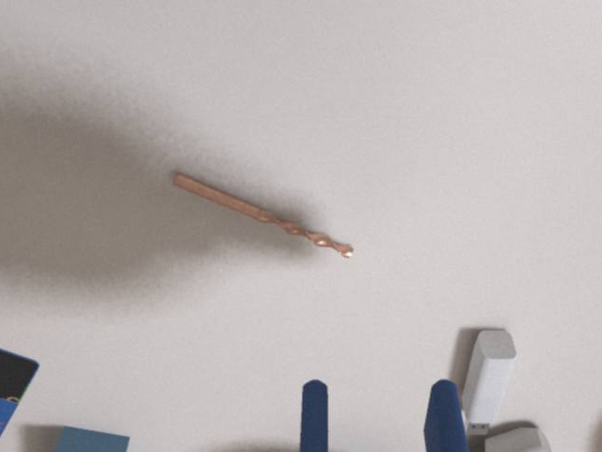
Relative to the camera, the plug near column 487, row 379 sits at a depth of 0.192 m.
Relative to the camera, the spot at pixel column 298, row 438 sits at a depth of 0.245 m.
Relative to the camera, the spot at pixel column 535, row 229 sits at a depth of 0.165 m.
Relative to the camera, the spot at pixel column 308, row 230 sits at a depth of 0.170 m.
